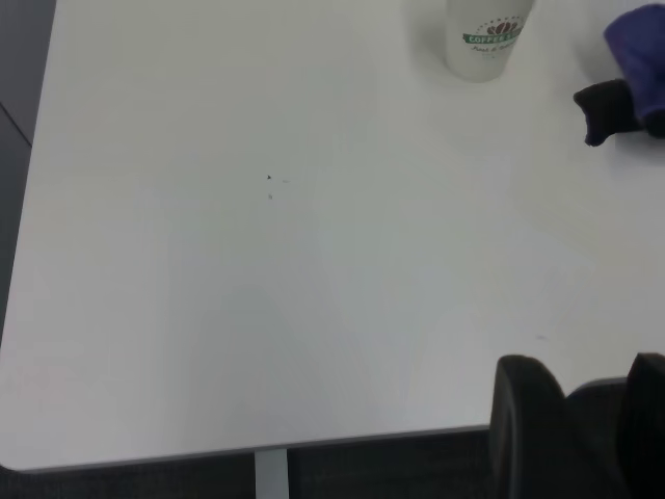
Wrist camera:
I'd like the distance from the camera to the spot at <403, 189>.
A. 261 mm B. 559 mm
B.
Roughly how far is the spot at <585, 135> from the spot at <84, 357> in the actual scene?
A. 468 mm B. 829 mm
A.
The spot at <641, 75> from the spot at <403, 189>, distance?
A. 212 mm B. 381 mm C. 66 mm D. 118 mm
A.
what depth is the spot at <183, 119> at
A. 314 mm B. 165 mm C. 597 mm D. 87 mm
C.
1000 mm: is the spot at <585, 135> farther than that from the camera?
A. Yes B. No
B.
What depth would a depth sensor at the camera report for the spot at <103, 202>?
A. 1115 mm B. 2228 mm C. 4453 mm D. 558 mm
D.
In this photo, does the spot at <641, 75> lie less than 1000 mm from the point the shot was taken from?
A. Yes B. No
A.
